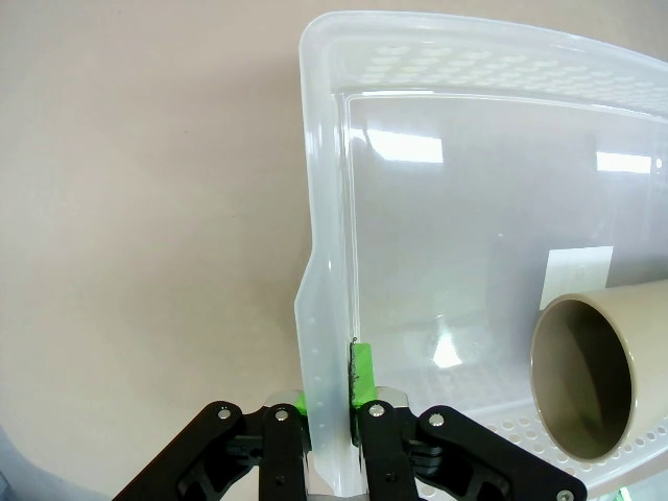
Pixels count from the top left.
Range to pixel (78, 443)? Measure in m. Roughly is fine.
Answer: 0.29m.
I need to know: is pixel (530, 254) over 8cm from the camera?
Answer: Yep.
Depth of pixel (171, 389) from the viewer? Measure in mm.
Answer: 247mm.
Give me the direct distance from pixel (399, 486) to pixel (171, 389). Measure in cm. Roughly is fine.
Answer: 22cm.
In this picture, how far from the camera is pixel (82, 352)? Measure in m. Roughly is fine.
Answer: 0.25m.
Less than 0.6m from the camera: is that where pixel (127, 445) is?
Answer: Yep.
